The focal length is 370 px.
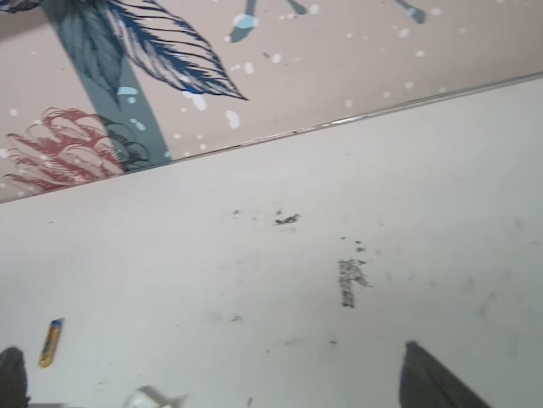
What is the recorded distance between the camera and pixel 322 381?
30.8 cm

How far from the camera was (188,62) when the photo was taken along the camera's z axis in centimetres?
48.5

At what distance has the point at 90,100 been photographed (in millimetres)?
512

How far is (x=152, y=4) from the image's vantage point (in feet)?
1.42

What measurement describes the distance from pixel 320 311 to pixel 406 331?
0.07 metres

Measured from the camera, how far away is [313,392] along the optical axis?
30.4cm

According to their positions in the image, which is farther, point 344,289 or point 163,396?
point 344,289

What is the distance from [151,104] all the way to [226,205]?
19.6cm

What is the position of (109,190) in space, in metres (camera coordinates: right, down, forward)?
(-0.242, -0.019, 0.530)

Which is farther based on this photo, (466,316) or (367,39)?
(367,39)

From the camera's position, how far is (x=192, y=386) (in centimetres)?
32.2

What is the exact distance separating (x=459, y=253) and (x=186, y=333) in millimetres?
247

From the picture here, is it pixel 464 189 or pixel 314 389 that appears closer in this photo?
pixel 314 389

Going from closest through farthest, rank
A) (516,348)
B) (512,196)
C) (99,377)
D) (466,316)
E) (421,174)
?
1. (516,348)
2. (466,316)
3. (99,377)
4. (512,196)
5. (421,174)

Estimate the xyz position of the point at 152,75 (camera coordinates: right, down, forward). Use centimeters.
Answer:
(-17.0, -17.0, 49.5)

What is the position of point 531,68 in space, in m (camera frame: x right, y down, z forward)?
(0.322, -0.164, 0.511)

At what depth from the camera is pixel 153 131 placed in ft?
1.80

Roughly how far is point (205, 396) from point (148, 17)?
403 mm

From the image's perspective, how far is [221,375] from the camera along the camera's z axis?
32.4 cm

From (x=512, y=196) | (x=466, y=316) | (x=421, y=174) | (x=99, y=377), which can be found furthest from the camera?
(x=421, y=174)

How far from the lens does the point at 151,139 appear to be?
55.7 cm

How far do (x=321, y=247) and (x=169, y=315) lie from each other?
0.16 metres

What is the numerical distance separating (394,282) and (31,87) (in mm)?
526
